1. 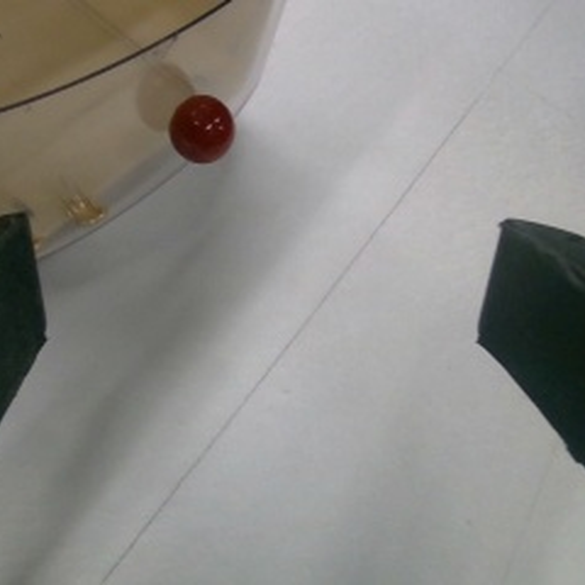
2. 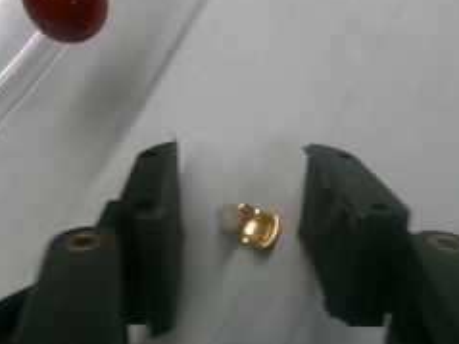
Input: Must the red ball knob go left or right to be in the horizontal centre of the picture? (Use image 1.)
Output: right
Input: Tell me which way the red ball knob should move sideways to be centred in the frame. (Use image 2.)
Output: right
